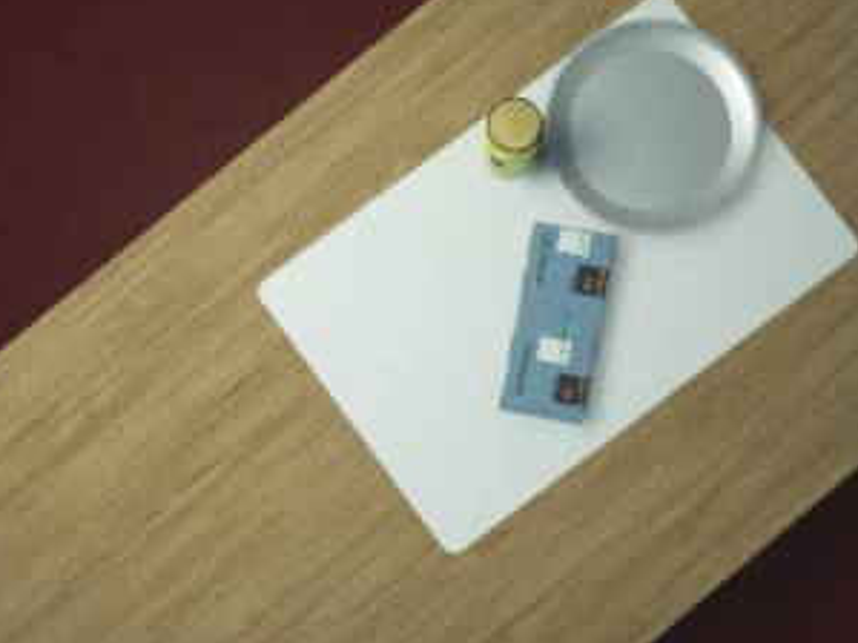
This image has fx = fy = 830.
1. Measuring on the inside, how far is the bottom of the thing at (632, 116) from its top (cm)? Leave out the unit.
1.3
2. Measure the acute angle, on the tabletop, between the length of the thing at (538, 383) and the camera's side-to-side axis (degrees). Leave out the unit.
79
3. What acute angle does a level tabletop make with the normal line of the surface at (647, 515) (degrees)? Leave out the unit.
90
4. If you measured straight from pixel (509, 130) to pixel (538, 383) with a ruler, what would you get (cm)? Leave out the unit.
25.8
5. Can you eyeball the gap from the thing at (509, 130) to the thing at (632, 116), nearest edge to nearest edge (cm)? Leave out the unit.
1.1
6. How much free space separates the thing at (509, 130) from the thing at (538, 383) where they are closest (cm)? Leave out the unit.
5.1
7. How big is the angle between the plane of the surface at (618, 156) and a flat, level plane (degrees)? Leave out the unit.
0
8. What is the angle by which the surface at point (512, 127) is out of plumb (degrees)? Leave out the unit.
89
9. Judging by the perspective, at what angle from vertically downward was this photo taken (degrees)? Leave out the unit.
3
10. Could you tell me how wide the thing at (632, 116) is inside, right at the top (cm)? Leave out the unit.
22.1
